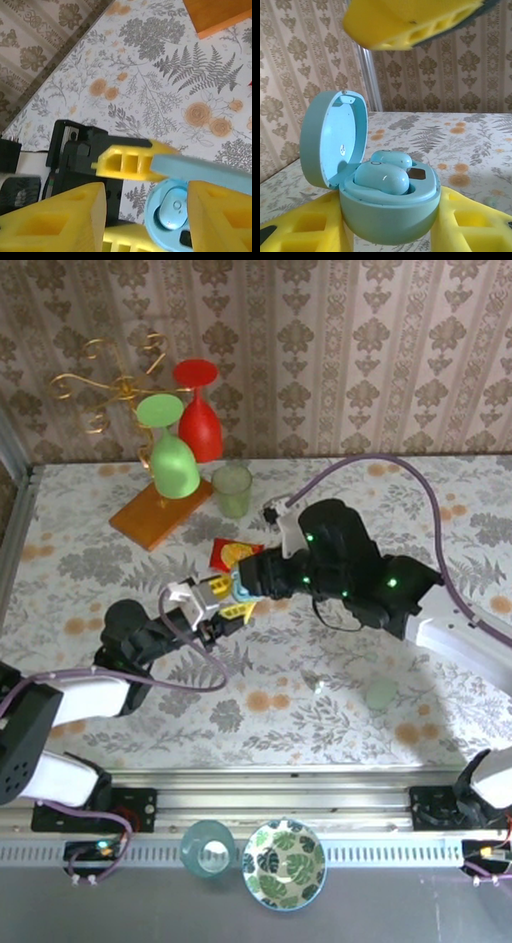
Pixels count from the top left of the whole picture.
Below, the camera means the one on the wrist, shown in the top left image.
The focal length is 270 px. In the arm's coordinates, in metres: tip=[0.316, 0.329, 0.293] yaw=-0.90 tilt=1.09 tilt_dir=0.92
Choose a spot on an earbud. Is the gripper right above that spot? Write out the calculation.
Earbud: at (172, 208)
Spot straight below the gripper: (246, 246)
Offset right in the image: about -0.008 m
Offset up in the image: about 0.005 m
Image right, in the arm's axes = (cos(yaw), sin(yaw)) = (cos(-0.90), sin(-0.90)) = (0.622, -0.783)
Image up, in the arm's axes = (-sin(yaw), cos(yaw)) = (0.783, 0.622)
Move = offset right * image right + offset up * image up = -0.008 * (0.622, -0.783) + 0.005 * (0.783, 0.622) = (-0.001, 0.009) m
Target = tip + move = (0.316, 0.329) + (-0.001, 0.009) = (0.315, 0.338) m
Distance to move = sqrt((-0.001)^2 + 0.009^2) = 0.009 m
Lined up (within 0.02 m)? 0.009 < 0.02, so yes
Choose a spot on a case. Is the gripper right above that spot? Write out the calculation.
Case: at (158, 236)
Spot straight below the gripper: (246, 246)
Offset right in the image: about -0.020 m
Offset up in the image: about -0.007 m (measured parallel to the ground, though from here the point appears above the landing spot)
Image right, in the arm's axes = (cos(yaw), sin(yaw)) = (cos(-0.90), sin(-0.90)) = (0.622, -0.783)
Image up, in the arm's axes = (-sin(yaw), cos(yaw)) = (0.783, 0.622)
Move = offset right * image right + offset up * image up = -0.020 * (0.622, -0.783) + (-0.007) * (0.783, 0.622) = (-0.018, 0.011) m
Target = tip + move = (0.316, 0.329) + (-0.018, 0.011) = (0.298, 0.340) m
Distance to move = sqrt((-0.018)^2 + 0.011^2) = 0.021 m
Lined up (within 0.02 m)? 0.021 >= 0.02, so no
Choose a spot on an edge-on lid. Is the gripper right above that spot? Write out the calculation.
Edge-on lid: at (212, 174)
Spot straight below the gripper: (246, 246)
Offset right in the image: about 0.019 m (measured parallel to the ground, though from here the point appears left of the landing spot)
Offset up in the image: about 0.012 m
Image right, in the arm's axes = (cos(yaw), sin(yaw)) = (cos(-0.90), sin(-0.90)) = (0.622, -0.783)
Image up, in the arm's axes = (-sin(yaw), cos(yaw)) = (0.783, 0.622)
Move = offset right * image right + offset up * image up = 0.019 * (0.622, -0.783) + 0.012 * (0.783, 0.622) = (0.021, -0.007) m
Target = tip + move = (0.316, 0.329) + (0.021, -0.007) = (0.337, 0.322) m
Distance to move = sqrt(0.021^2 + (-0.007)^2) = 0.022 m
Lined up (within 0.02 m)? 0.022 >= 0.02, so no
